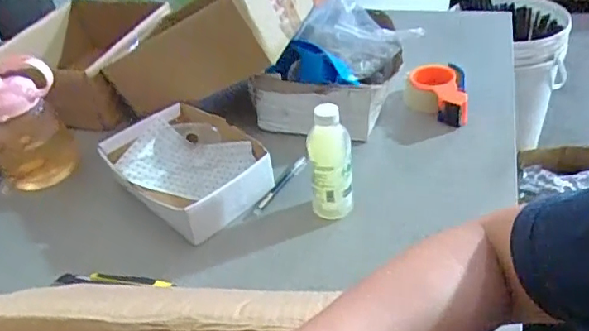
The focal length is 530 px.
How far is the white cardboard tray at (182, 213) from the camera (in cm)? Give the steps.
Opposite edges: (142, 119), (238, 216)
Real size ≈ 21.1 cm
Size in the image = sqrt((238 - 142)^2 + (216 - 119)^2) = 136 px
Distance = focal length * real size / size in the image = 530 * 21.1 / 136 = 82.2 cm
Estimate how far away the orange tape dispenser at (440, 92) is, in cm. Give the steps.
Opposite edges: (404, 96), (468, 96)
Real size ≈ 11.3 cm
Size in the image = 468 - 404 = 64 px
Distance = focal length * real size / size in the image = 530 * 11.3 / 64 = 93.6 cm
